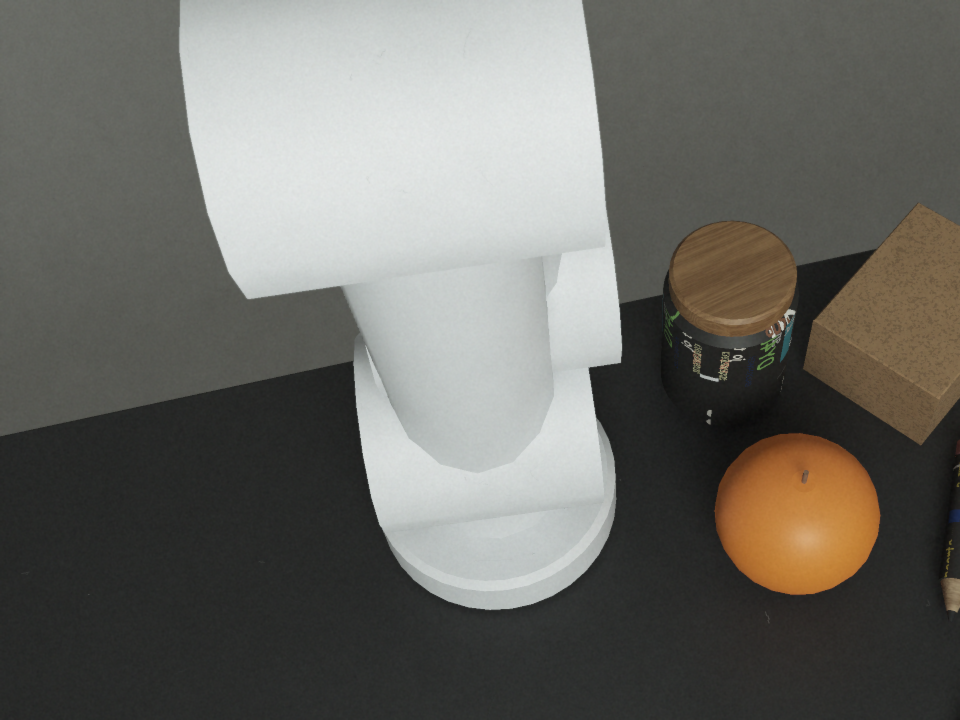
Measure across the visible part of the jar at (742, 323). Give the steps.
Physical size ≈ 6.6 cm
Endpoints: (662, 320), (793, 326)
Size in the image = √((793 − 662)² + (326 − 320)²) = 131 px
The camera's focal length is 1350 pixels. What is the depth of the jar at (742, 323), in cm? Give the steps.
Depth = focal length × physical size ÷ size in the image = 1350 × 6.6 ÷ 131 = 68.0 cm
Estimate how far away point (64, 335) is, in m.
1.722
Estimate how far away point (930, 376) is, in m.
0.694
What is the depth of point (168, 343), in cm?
170.0
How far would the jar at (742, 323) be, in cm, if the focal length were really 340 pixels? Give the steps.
Depth = focal length × physical size ÷ size in the image = 340 × 6.6 ÷ 131 = 17.1 cm
